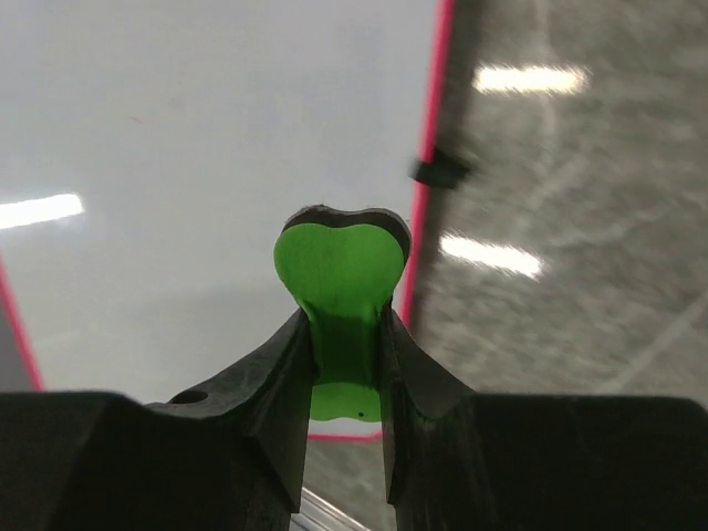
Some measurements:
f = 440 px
I'm checking: pixel (134,185) further than 40 cm from the camera? Yes or no? -> no
Which one is more distant from the lens: pixel (196,124) or pixel (433,228)? -> pixel (433,228)
Tell which is farther away: the green eraser or pixel (332,51). -> pixel (332,51)
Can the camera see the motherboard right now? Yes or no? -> no
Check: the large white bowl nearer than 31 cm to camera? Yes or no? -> I can't see the large white bowl here.
